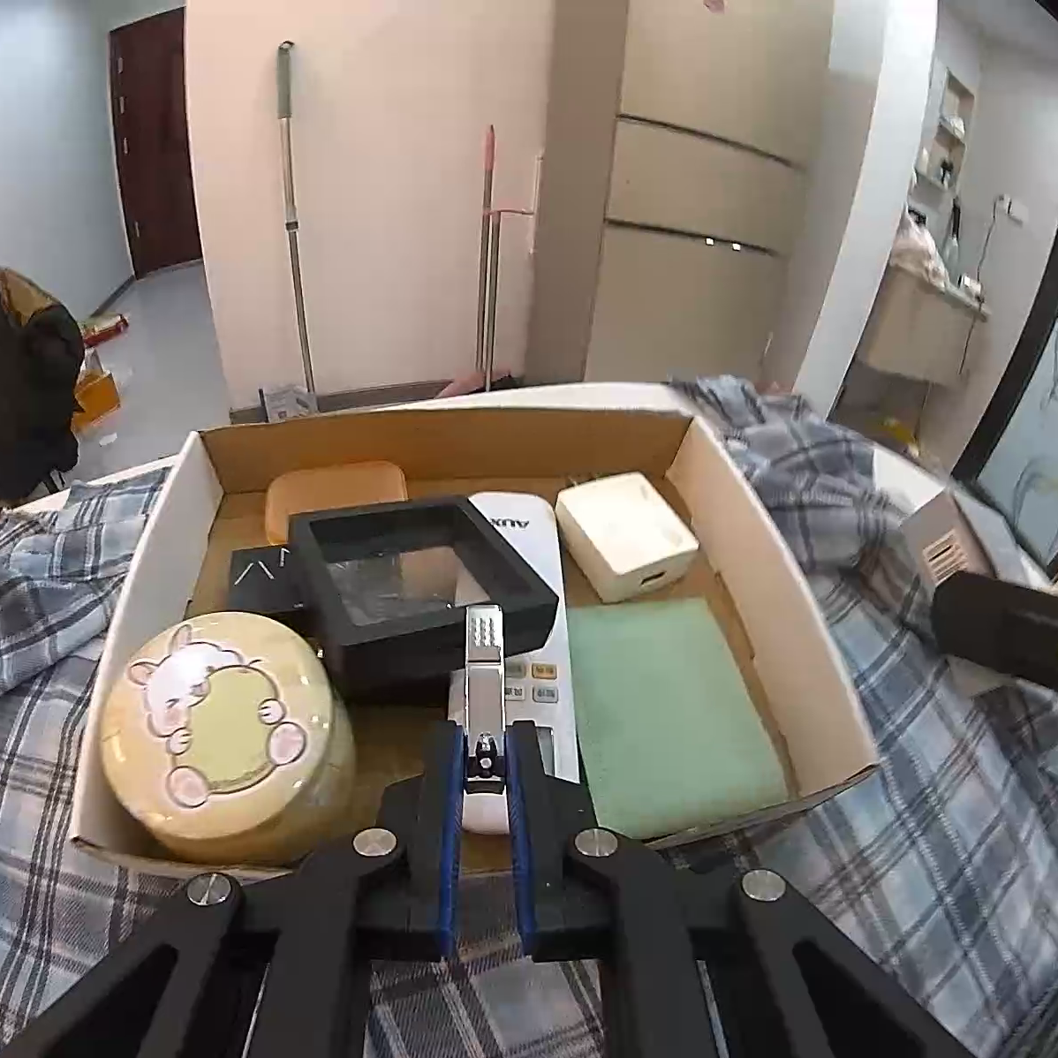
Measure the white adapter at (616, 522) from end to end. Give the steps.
Real span ~ 5.5 cm
Endpoints: (588, 481), (661, 588)
Apparent span = sqrt((661 - 588)**2 + (588 - 481)**2) = 130 px
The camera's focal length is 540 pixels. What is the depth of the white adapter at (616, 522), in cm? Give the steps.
Distance = focal length * real span / apparent span = 540 * 5.5 / 130 = 22.8 cm
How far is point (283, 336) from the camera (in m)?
1.365
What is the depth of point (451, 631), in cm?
14.8
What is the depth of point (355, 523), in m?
0.180
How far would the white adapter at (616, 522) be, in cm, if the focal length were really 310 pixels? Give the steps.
Distance = focal length * real span / apparent span = 310 * 5.5 / 130 = 13.1 cm
